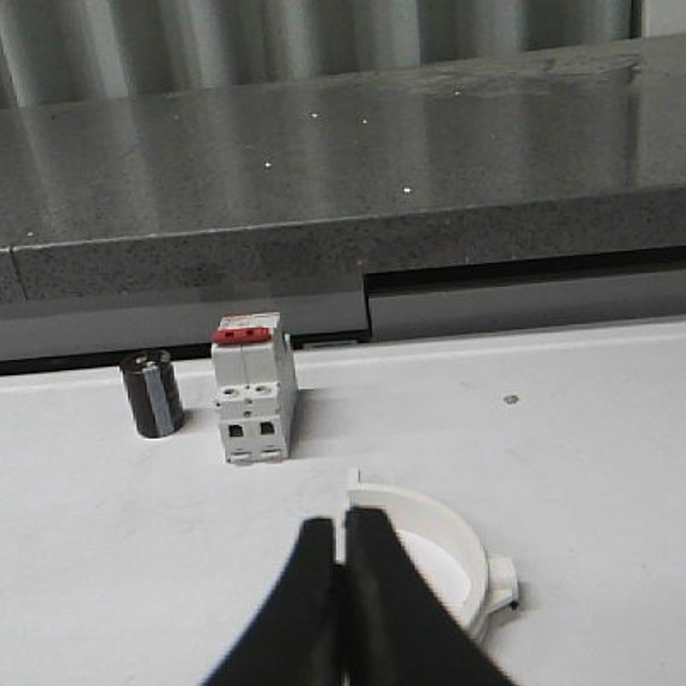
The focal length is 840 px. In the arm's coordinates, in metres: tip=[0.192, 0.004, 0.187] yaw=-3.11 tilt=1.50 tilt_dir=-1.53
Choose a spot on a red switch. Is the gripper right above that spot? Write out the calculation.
Red switch: pixel (253, 396)
Spot straight below the gripper: below the picture
Offset right in the picture ≈ -0.067 m
Offset up in the picture ≈ 0.312 m
Picture right, in the arm's axes = (cos(yaw), sin(yaw)) = (cos(-3.11), sin(-3.11)) = (-1.000, -0.032)
Picture up, in the arm's axes = (-sin(yaw), cos(yaw)) = (0.032, -1.000)
Move = offset right * picture right + offset up * picture up = -0.067 * (-1.000, -0.032) + 0.312 * (0.032, -1.000) = (0.077, -0.310) m
Goal = tip + move = (0.192, 0.004) + (0.077, -0.310) = (0.269, -0.306) m
Length of the move = sqrt(0.077^2 + (-0.310)^2) = 0.319 m
Lined up (within 0.02 m)? 0.319 >= 0.02, so no
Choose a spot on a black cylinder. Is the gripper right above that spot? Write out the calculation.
Black cylinder: pixel (151, 396)
Spot straight below the gripper: below the picture
Offset right in the picture ≈ -0.134 m
Offset up in the picture ≈ 0.349 m
Picture right, in the arm's axes = (cos(yaw), sin(yaw)) = (cos(-3.11), sin(-3.11)) = (-1.000, -0.032)
Picture up, in the arm's axes = (-sin(yaw), cos(yaw)) = (0.032, -1.000)
Move = offset right * picture right + offset up * picture up = -0.134 * (-1.000, -0.032) + 0.349 * (0.032, -1.000) = (0.145, -0.345) m
Goal = tip + move = (0.192, 0.004) + (0.145, -0.345) = (0.337, -0.341) m
Length of the move = sqrt(0.145^2 + (-0.345)^2) = 0.374 m
Lined up (within 0.02 m)? 0.374 >= 0.02, so no
